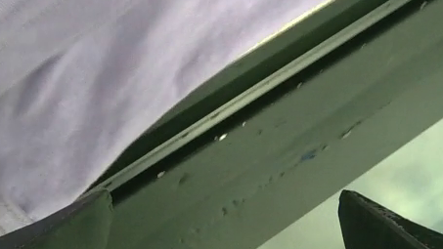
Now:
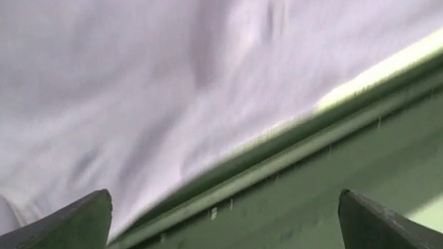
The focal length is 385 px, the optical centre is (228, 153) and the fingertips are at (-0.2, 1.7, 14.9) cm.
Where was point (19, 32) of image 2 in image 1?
out of view
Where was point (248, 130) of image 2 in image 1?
[267, 17]
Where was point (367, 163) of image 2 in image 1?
[404, 58]
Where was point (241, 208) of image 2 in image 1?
[254, 127]
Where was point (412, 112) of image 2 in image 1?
out of view
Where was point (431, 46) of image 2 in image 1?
out of view
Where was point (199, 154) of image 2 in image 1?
[200, 57]
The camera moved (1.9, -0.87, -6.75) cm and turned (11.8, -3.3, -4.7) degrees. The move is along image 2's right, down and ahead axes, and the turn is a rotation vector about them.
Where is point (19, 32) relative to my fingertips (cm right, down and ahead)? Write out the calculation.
In image 1: out of view, so can't triangulate
Depth ≈ 17.5 cm
Right of the camera = (x − centre x) × depth / focal length = (19 − 228) × 17.5 / 385 = -9.5 cm
Down from the camera = (y − centre y) × depth / focal length = (32 − 153) × 17.5 / 385 = -5.5 cm
Offset = (right, down, depth) − fingertips = (-9.5, -5.5, 17.5) − (-0.2, 1.7, 14.9) = (-9.3, -7.2, 2.6) cm
Would the fingertips close on that exact spot? no
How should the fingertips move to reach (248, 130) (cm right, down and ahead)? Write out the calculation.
In image 1: (267, 17)
Lens distortion: small
With the camera's turn undone = (267, 17) rotated by (-11.8, 3.3, 4.7) degrees = (295, 105)
Shift in x = 295 − 248 = 47 px
Pixels from centre = 295 − 228 = 67 px
Depth = (focal length × move right − pixels from centre × move ahead) / shift = (385 × 1.9 − 67 × (-6.75)) / 47 = (731.5 − (-452.25)) / 47 = 1183.75 / 47 = 25.2 cm
Right of the camera = (x − centre x) × depth / focal length = (248 − 228) × 25.2 / 385 = 1.3 cm
Down from the camera = (y − centre y) × depth / focal length = (130 − 153) × 25.2 / 385 = -1.5 cm
Offset = (right, down, depth) − fingertips = (1.3, -1.5, 25.2) − (-0.2, 1.7, 14.9) = (1.5, -3.2, 10.3) cm
Would the fingertips close on that exact spot? no
